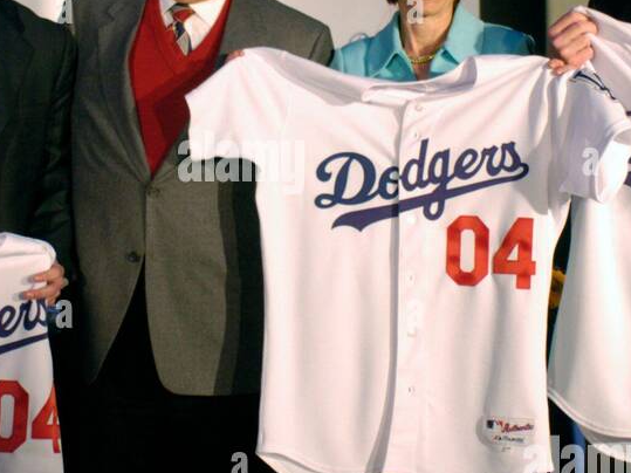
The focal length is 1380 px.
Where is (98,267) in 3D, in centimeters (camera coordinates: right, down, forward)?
(-54, 8, 340)

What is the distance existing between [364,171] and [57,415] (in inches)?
41.6

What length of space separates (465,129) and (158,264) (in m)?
0.80

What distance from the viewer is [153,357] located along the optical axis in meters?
3.36

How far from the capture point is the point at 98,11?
11.4ft

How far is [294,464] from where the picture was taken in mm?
3311

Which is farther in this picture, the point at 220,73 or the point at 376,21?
the point at 376,21

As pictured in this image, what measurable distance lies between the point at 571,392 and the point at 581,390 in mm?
23

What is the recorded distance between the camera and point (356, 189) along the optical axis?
3.31 metres

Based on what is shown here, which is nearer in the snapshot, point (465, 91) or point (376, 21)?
point (465, 91)

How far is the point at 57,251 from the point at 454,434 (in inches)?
42.4

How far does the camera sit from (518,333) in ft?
10.6

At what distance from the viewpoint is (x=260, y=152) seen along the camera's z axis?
326 centimetres

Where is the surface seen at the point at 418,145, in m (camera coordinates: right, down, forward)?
(0.24, -0.22, 3.29)

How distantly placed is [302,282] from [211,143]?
1.31ft

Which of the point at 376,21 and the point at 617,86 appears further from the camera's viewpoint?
the point at 376,21

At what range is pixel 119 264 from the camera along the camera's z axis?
11.0ft

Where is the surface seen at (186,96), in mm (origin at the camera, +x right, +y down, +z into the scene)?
(-301, -327, 3215)

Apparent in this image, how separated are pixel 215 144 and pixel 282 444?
0.73 meters

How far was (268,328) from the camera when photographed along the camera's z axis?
3268 millimetres

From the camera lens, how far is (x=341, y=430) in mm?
3314
